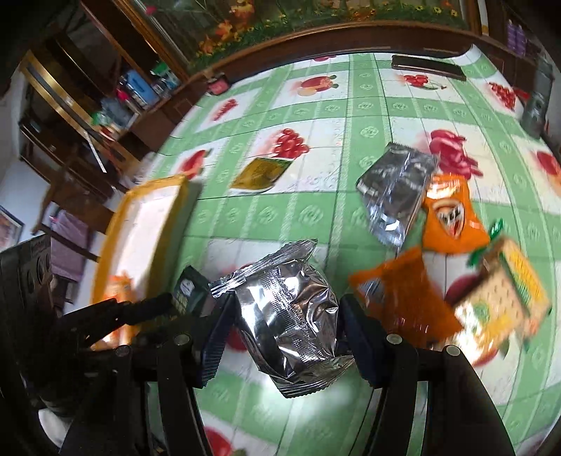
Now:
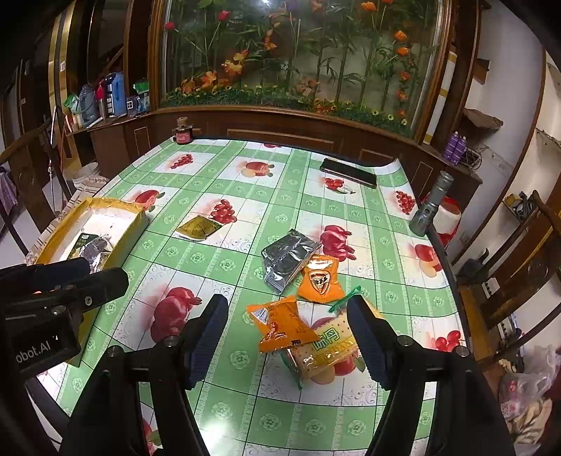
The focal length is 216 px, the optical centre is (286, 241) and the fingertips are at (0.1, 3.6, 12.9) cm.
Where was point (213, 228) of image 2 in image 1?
[280, 168]
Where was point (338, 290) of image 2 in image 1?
[477, 230]
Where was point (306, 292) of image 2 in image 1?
[434, 238]
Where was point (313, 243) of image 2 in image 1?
[429, 159]
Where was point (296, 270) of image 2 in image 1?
[416, 206]
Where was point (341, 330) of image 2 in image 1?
[492, 303]
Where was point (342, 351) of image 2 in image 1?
[494, 338]
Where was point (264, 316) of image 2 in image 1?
[379, 291]
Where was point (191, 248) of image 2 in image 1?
[256, 203]
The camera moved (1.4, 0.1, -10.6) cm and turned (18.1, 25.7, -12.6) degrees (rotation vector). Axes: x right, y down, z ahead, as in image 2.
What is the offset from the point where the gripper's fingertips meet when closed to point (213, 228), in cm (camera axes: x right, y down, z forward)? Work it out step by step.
In image 1: (280, 168)
Lens distortion: too large to triangulate
Depth ≈ 33.7 cm
Right of the camera ≈ -11.8 cm
Down from the camera ≈ -2.1 cm
From the fingertips = (right, down, depth) − fingertips = (-11.8, -2.1, 33.7) − (0.1, 3.6, 12.9) = (-11.9, -5.7, 20.8) cm
Between the fingers? no
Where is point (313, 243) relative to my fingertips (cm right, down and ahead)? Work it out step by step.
In image 1: (429, 159)
Lens distortion: too large to triangulate
Depth ≈ 30.1 cm
Right of the camera = (x − centre x) × depth / focal length = (313 − 286) × 30.1 / 216 = 3.8 cm
Down from the camera = (y − centre y) × depth / focal length = (243 − 241) × 30.1 / 216 = 0.3 cm
From the fingertips = (right, down, depth) − fingertips = (3.8, 0.3, 30.1) − (0.1, 3.6, 12.9) = (3.7, -3.3, 17.2) cm
Between the fingers? no
